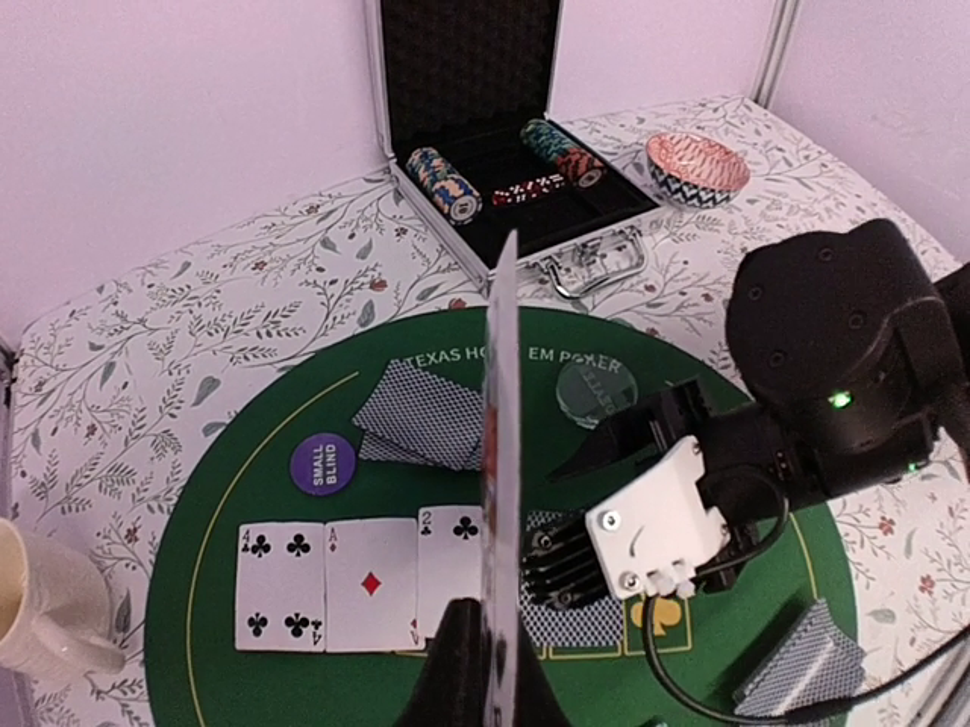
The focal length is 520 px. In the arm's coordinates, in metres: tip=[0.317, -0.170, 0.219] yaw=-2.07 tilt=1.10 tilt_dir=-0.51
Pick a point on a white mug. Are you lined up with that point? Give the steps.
White mug: pixel (65, 614)
Going straight down, the gripper lands at: (476, 671)
Error right in the picture ≈ -0.249 m
Error up in the picture ≈ -0.007 m (measured parallel to the ground, though from here the point appears above the landing spot)
Picture right, in the arm's axes = (cos(yaw), sin(yaw)) = (cos(-2.07), sin(-2.07)) = (-0.479, -0.878)
Picture up, in the arm's axes = (-sin(yaw), cos(yaw)) = (0.878, -0.479)
Move = error right * picture right + error up * picture up = -0.249 * (-0.479, -0.878) + (-0.007) * (0.878, -0.479) = (0.113, 0.222) m
Target = tip + move = (0.317, -0.170) + (0.113, 0.222) = (0.430, 0.052) m
Length of the move = sqrt(0.113^2 + 0.222^2) = 0.249 m
Lined up (within 0.02 m)? 0.249 >= 0.02, so no
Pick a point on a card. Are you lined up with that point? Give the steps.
Card: pixel (372, 553)
Going straight down, the gripper lands at: (476, 671)
Error right in the picture ≈ -0.065 m
Error up in the picture ≈ 0.071 m
Picture right, in the arm's axes = (cos(yaw), sin(yaw)) = (cos(-2.07), sin(-2.07)) = (-0.479, -0.878)
Picture up, in the arm's axes = (-sin(yaw), cos(yaw)) = (0.878, -0.479)
Move = error right * picture right + error up * picture up = -0.065 * (-0.479, -0.878) + 0.071 * (0.878, -0.479) = (0.093, 0.023) m
Target = tip + move = (0.317, -0.170) + (0.093, 0.023) = (0.410, -0.147) m
Length of the move = sqrt(0.093^2 + 0.023^2) = 0.096 m
Lined up (within 0.02 m)? 0.096 >= 0.02, so no
